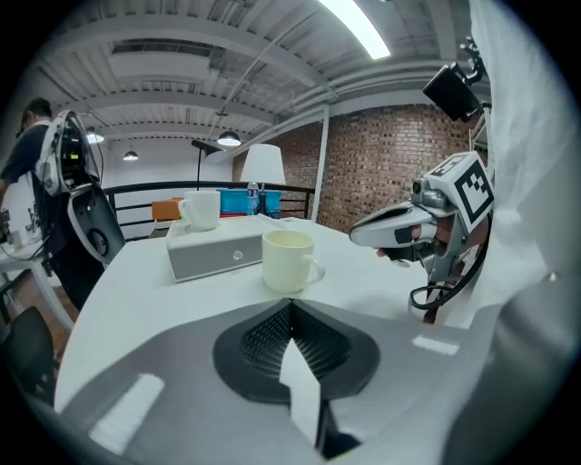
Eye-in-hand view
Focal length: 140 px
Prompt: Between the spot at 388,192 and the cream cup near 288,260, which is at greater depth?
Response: spot at 388,192

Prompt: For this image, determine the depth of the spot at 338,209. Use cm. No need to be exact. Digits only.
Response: 229

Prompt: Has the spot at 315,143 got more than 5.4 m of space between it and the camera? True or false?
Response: False.

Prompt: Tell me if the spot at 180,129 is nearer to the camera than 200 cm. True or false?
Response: False.

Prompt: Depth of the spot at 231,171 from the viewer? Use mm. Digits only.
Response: 5032

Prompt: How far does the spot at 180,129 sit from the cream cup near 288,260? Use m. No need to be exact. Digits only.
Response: 5.48

